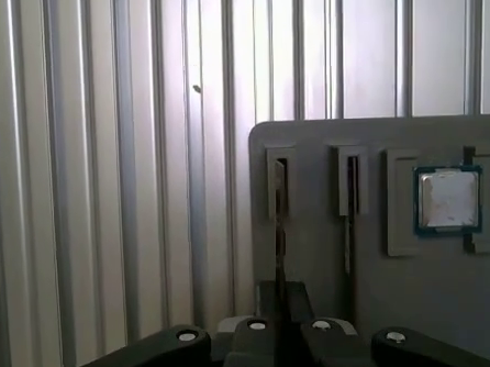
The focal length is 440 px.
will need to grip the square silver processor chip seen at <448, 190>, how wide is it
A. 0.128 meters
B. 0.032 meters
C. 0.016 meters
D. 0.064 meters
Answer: B.
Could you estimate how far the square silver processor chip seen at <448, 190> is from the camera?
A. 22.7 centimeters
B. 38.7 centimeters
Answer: A.
